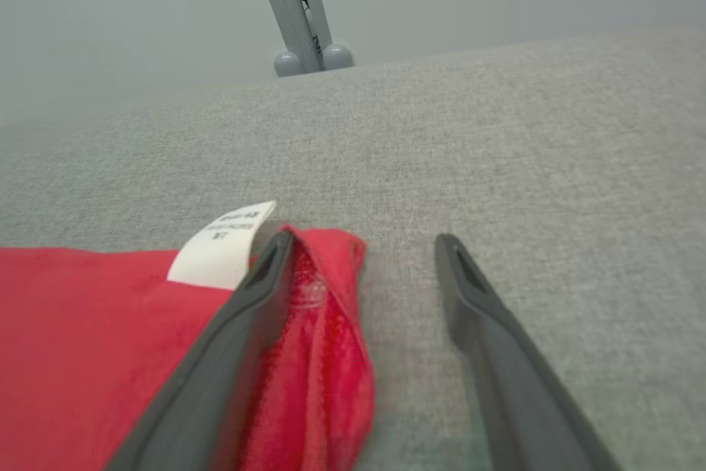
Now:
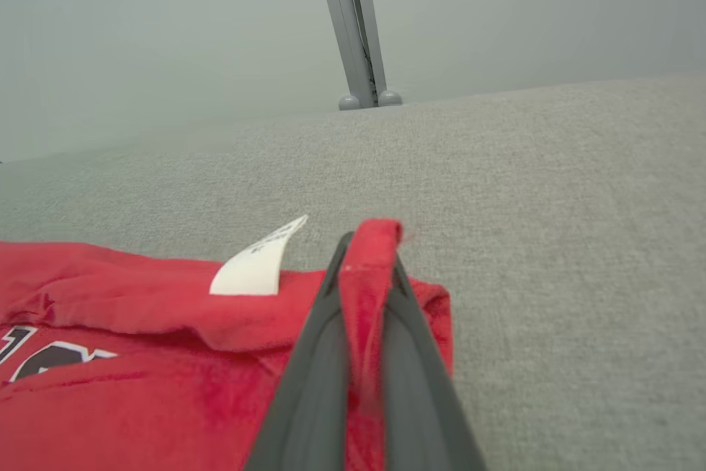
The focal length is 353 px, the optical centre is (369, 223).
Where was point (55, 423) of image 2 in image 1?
out of view
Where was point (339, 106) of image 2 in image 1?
[276, 65]
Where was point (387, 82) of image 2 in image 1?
[331, 35]
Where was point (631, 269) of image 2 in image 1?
out of view
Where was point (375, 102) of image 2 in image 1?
[319, 58]
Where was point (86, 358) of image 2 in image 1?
out of view
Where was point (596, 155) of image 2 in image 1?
[638, 175]
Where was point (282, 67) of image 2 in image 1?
[192, 16]
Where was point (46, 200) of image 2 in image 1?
out of view
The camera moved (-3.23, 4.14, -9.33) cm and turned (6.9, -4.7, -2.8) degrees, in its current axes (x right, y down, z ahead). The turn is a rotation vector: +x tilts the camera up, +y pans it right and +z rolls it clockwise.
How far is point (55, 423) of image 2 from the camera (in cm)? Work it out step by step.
In image 1: out of view, so can't triangulate
Estimated depth: about 12.9 cm
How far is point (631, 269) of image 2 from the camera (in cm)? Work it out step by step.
In image 1: out of view, so can't triangulate
Estimated depth: about 14.5 cm
